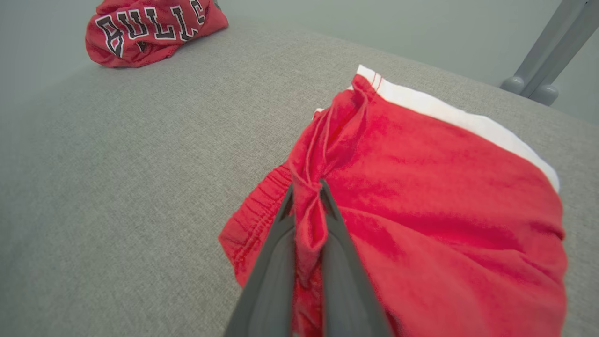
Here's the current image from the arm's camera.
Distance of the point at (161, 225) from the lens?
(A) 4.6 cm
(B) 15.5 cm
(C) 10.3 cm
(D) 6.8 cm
(B)
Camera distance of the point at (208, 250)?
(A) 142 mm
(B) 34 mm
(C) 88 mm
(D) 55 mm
(A)
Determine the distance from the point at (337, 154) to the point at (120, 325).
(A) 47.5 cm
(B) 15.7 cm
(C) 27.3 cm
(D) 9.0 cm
(B)
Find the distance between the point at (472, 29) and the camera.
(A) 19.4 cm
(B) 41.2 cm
(B)
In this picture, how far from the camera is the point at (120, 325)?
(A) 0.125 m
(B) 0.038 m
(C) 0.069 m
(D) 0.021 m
(A)
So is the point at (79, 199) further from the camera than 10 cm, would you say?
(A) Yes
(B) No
(A)
